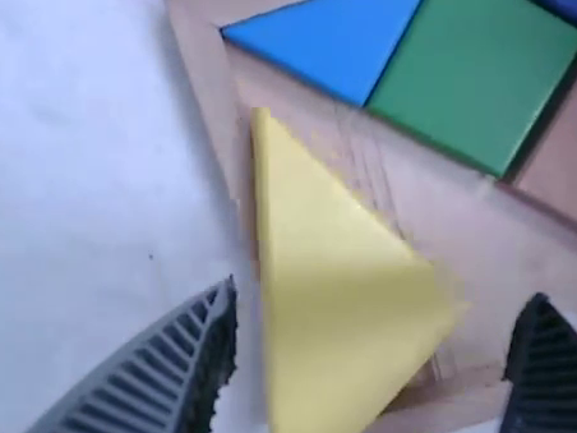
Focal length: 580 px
the point at 240,386 or the point at 266,196 farther away: The point at 240,386.
the point at 506,276 or the point at 290,272 farther away: The point at 506,276.
the point at 78,272 camera distance: 14.3 centimetres.
3D dist the point at 290,272 to the point at 92,144: 5.6 centimetres.
the point at 383,132 distance to camera: 13.7 centimetres.
sensor-to-point at 92,144 distance: 13.5 centimetres.
Distance (the point at 78,272, the point at 383,132): 8.2 centimetres.
